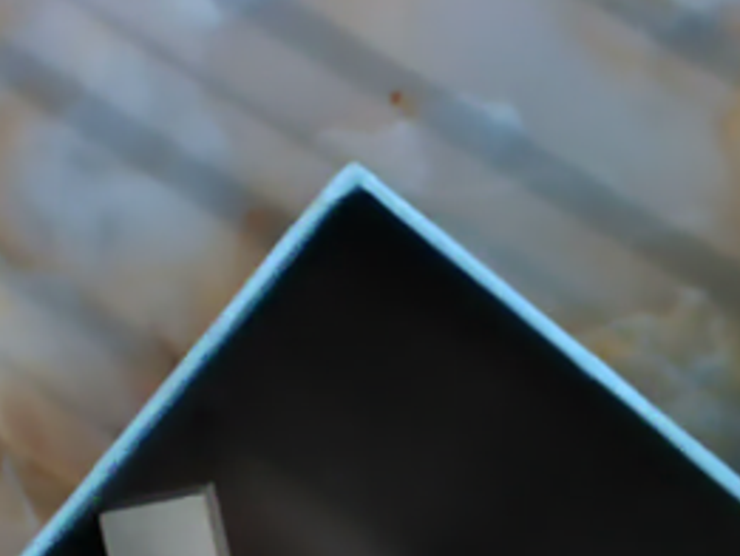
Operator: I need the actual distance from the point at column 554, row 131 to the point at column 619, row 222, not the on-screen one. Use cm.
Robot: Looks like 2.4 cm.
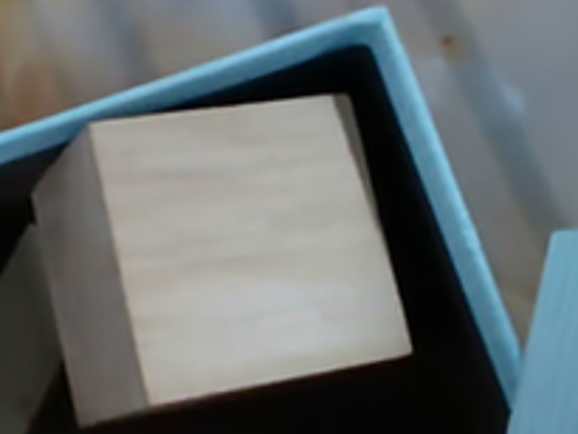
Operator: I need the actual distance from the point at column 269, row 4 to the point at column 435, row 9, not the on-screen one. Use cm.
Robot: Looks like 4.4 cm.
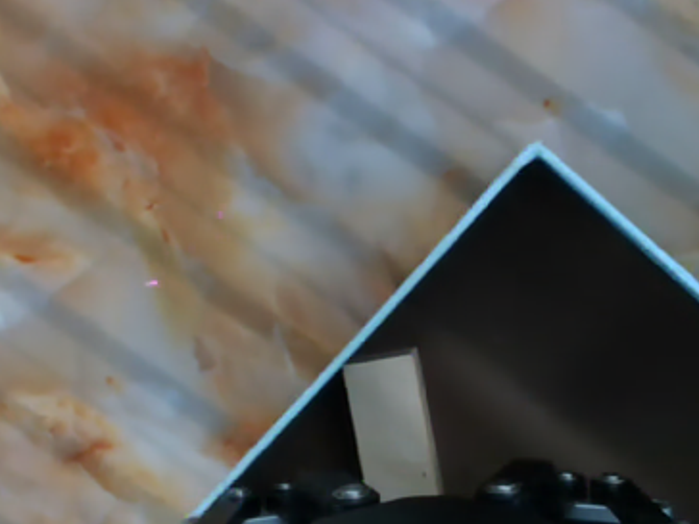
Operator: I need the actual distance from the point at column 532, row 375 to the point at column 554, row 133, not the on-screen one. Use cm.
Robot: Looks like 8.2 cm.
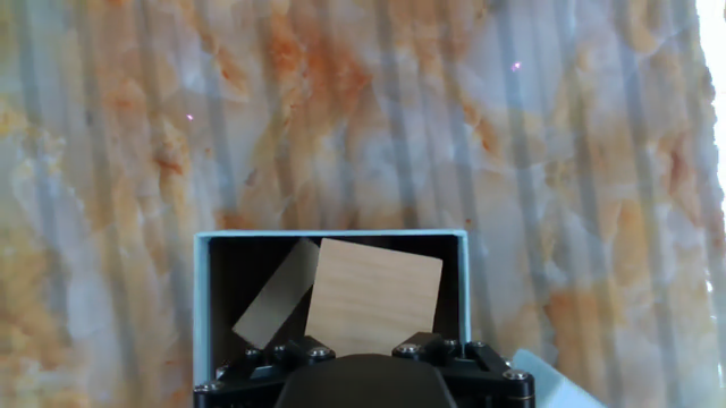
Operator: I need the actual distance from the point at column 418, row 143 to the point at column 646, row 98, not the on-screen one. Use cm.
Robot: Looks like 15.6 cm.
